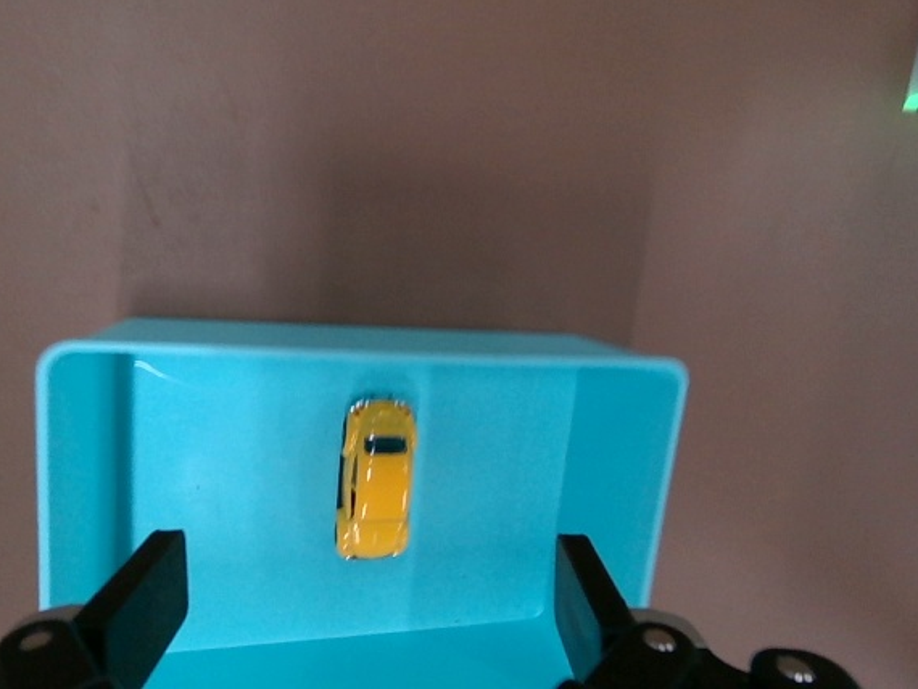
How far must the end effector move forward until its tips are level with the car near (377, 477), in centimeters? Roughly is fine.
Roughly 20 cm.
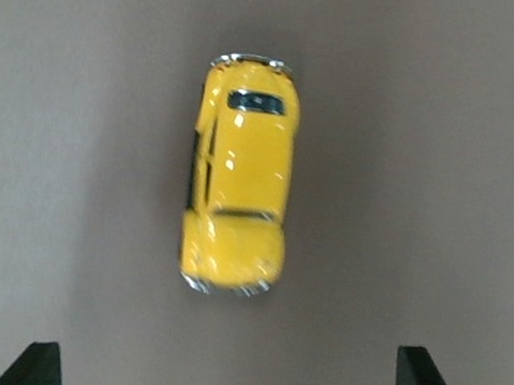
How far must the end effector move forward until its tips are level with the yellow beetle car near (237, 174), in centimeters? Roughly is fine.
Roughly 8 cm.
